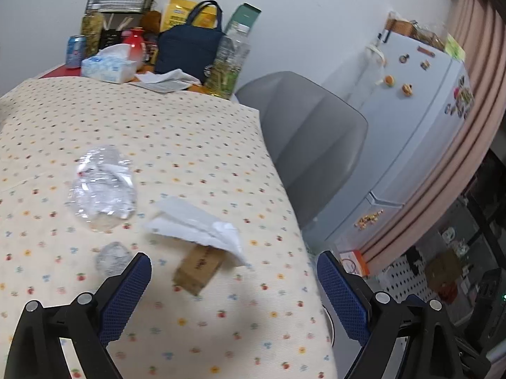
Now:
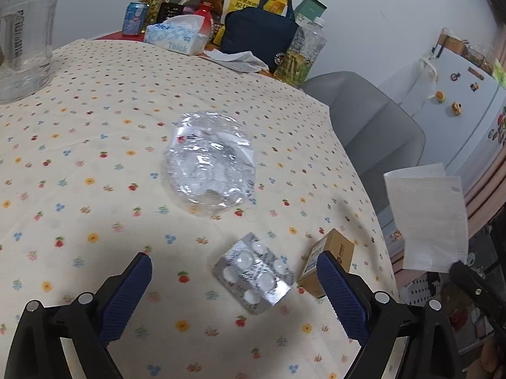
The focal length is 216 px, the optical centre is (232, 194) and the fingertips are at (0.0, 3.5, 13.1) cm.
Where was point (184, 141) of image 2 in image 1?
[82, 175]
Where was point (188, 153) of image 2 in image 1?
[85, 184]
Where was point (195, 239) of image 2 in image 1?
[91, 249]
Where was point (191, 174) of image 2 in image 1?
[87, 200]
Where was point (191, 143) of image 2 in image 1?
[88, 176]
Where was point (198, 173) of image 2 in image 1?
[92, 199]
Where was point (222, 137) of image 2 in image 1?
[109, 168]
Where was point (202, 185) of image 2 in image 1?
[95, 208]
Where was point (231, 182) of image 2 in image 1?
[116, 203]
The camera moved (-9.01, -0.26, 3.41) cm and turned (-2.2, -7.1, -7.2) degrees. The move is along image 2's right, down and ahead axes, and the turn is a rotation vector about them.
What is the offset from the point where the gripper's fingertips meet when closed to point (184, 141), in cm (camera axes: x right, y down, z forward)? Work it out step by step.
Match in image 1: (82, 175)
Lens distortion: too large to triangulate
Estimated depth ~ 16.7 cm
Right of the camera ~ -3.9 cm
Down from the camera ~ -4.3 cm
From the fingertips = (right, down, depth) - fingertips = (-3.9, -4.3, 16.7) - (0.0, 3.5, 13.1) = (-3.9, -7.8, 3.6) cm
If I closed now, would that point be between the fingertips? no
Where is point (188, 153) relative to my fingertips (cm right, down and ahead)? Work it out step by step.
Match in image 1: (85, 184)
Lens distortion: too large to triangulate
Estimated depth ~ 16.6 cm
Right of the camera ~ -3.5 cm
Down from the camera ~ -3.3 cm
From the fingertips = (right, down, depth) - fingertips = (-3.5, -3.3, 16.6) - (0.0, 3.5, 13.1) = (-3.5, -6.8, 3.5) cm
If I closed now, would that point be between the fingertips? no
